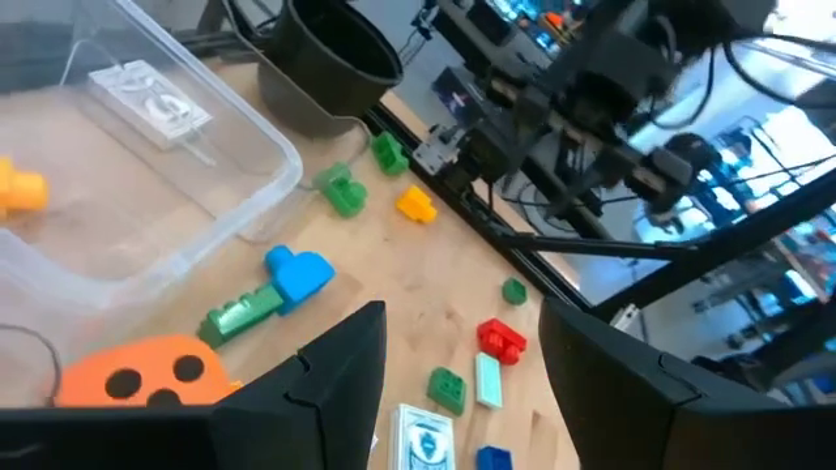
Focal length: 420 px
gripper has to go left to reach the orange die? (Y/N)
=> Y
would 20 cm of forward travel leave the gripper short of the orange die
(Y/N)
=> N
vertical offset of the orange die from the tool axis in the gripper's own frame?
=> The vertical component of the orange die's offset from the gripper axis, in the wrist image, is 9.4 cm down.
